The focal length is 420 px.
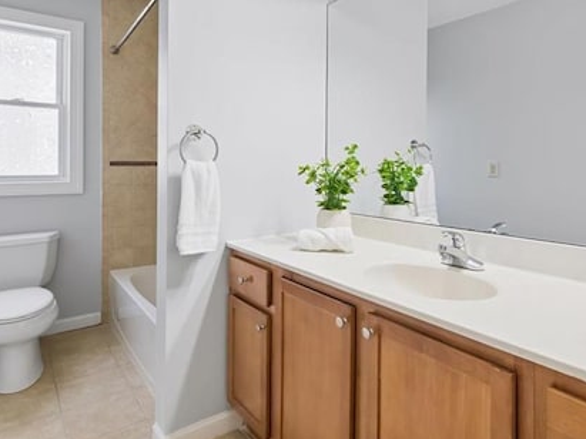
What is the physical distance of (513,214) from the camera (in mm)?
1371

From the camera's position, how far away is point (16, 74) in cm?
296

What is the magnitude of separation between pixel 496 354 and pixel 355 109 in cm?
148

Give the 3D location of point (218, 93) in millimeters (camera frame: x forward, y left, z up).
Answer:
(1813, 308, 542)

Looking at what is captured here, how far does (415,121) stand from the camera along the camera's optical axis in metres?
1.75

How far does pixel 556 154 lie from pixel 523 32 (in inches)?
17.3

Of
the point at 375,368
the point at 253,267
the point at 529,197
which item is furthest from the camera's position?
the point at 253,267

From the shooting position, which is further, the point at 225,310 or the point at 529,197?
the point at 225,310

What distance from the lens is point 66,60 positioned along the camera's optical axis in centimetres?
304

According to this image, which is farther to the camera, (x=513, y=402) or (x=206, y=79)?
(x=206, y=79)

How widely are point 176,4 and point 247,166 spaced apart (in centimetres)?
70

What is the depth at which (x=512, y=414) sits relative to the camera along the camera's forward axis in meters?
0.77

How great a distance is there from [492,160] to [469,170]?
0.10 metres

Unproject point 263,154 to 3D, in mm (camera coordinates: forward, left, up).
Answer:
(1949, 129, 302)

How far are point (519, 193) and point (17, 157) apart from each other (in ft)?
10.1

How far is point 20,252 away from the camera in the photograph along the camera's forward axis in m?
2.83

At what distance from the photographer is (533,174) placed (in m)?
1.33

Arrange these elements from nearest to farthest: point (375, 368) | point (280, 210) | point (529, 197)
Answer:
point (375, 368), point (529, 197), point (280, 210)

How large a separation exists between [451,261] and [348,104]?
3.37 feet

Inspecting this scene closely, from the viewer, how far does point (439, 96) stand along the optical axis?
64.0 inches

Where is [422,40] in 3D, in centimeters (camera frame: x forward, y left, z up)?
(168, -55, 75)

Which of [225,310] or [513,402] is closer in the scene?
[513,402]

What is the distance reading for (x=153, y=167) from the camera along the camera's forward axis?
3.36 m
